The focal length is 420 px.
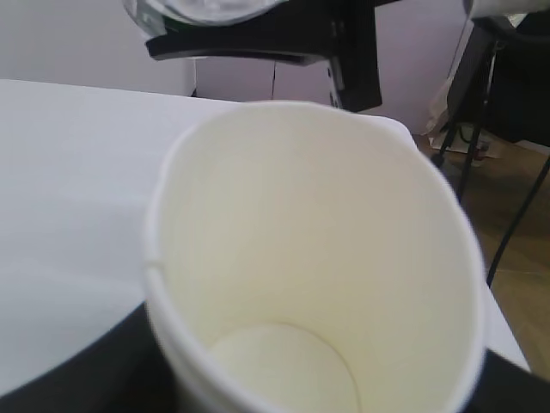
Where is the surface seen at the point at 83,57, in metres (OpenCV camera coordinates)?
(-0.383, -0.271, 0.855)

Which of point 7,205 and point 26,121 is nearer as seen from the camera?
point 7,205

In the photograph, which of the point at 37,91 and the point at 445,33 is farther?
the point at 445,33

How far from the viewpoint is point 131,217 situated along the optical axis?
290 millimetres

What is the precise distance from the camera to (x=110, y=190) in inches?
12.31

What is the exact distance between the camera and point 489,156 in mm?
1968

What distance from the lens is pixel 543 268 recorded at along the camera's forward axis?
4.400 ft

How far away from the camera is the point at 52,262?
25.1 centimetres

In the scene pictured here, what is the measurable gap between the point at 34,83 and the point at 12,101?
4.8 cm

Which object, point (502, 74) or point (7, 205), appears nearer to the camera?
point (7, 205)

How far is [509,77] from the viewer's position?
1.303 m

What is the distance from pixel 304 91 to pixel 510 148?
1.056 meters

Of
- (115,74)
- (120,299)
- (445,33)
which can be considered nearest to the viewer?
(120,299)

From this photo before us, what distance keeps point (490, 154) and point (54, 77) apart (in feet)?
6.028

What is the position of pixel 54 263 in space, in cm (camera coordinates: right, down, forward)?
(-12.9, 4.2, 25.0)

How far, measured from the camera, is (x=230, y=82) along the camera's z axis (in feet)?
5.929

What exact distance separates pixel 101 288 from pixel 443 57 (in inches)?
70.44

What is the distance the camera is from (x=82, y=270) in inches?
9.75

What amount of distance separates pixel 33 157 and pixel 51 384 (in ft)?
1.070

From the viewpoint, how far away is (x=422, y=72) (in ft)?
5.794

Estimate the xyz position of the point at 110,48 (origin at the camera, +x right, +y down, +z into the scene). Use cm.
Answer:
(-37.3, -32.6, 96.6)

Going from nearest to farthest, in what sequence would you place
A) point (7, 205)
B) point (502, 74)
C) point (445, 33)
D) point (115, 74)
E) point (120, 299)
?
point (120, 299)
point (7, 205)
point (115, 74)
point (502, 74)
point (445, 33)

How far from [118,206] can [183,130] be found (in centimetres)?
12.4
